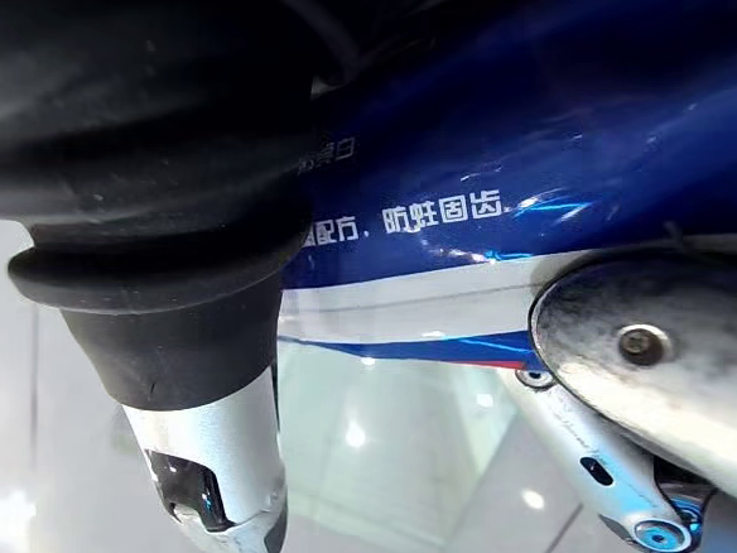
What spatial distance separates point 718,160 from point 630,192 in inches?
0.55

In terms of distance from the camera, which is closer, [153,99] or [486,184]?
[153,99]

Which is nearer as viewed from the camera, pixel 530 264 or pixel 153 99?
pixel 153 99

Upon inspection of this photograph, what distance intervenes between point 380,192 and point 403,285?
0.072ft

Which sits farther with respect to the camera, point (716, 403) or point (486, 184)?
point (486, 184)

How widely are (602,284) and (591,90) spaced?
0.037m

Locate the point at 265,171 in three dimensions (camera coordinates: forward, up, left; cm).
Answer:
(6.2, 1.7, 1.7)

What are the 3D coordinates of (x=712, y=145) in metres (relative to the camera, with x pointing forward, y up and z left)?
(0.067, 0.022, -0.058)

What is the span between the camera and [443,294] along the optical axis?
0.086m

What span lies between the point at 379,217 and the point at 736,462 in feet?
0.227

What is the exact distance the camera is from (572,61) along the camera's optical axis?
6.7cm

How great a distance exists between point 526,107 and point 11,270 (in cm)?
9.5

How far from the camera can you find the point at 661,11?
2.27 inches

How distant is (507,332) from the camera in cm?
8.0

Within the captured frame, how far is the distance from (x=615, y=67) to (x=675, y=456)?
0.065 meters

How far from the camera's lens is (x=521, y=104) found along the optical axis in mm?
71

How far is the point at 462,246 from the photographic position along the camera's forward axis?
0.266ft

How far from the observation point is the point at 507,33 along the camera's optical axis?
6.3cm

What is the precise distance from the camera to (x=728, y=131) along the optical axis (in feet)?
0.210

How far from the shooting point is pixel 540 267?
7.4 cm

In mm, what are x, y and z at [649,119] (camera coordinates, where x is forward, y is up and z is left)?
(71, 28, -50)
